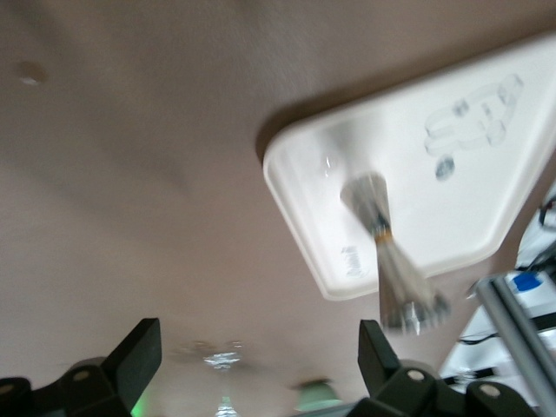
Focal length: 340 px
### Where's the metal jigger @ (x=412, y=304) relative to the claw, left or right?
right

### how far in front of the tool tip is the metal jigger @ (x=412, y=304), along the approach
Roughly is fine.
2 inches

